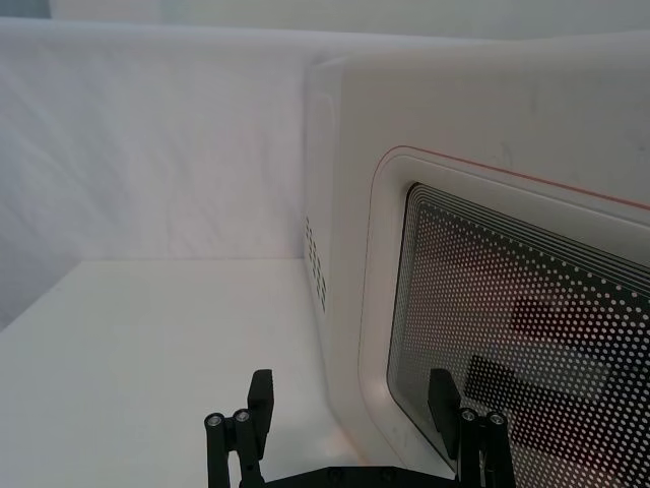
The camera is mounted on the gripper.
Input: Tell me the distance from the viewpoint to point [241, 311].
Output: It's about 45 centimetres away.
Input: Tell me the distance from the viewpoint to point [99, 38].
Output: It's about 45 centimetres away.
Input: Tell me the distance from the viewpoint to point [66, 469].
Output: It's about 26 centimetres away.
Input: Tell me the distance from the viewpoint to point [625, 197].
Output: It's about 10 centimetres away.
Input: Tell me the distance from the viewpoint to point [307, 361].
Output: It's about 37 centimetres away.
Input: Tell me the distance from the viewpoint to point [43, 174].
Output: It's about 50 centimetres away.
